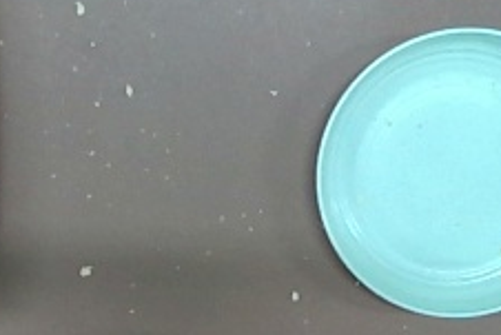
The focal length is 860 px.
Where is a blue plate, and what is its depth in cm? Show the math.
Position in the image: (462, 156)
Edge pixels: (463, 29), (463, 316)
Size in the image = 316 − 29 = 287 px
Real size ≈ 19.8 cm
Depth = focal length × real size ÷ size in the image = 860 × 19.8 ÷ 287 = 59.3 cm
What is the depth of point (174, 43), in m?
0.594
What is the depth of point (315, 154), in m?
0.604
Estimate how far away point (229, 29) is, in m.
0.592
